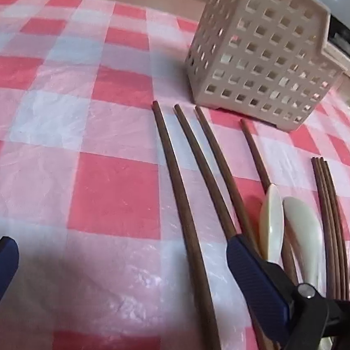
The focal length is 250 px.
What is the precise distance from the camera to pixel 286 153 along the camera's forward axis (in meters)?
0.26

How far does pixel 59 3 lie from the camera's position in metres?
0.31

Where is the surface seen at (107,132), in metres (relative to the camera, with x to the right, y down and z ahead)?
(-0.050, -0.032, 0.185)

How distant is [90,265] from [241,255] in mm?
79

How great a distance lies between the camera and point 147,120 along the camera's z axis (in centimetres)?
20.8

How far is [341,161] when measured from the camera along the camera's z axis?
315 mm

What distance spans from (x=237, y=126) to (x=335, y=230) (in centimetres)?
15.0

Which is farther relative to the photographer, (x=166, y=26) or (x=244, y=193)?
(x=166, y=26)

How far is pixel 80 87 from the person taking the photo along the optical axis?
0.20m

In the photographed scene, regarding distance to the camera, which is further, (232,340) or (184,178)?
(184,178)

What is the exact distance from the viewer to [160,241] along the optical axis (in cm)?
15.1

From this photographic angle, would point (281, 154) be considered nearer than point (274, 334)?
No

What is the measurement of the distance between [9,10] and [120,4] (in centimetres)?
19.4

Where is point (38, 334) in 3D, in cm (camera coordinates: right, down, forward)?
(-6.2, 8.1, 9.5)

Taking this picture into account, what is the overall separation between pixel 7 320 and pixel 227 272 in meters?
0.13

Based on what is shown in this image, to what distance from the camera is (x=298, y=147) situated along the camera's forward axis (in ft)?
0.91

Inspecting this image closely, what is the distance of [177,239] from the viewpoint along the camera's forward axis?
156 mm
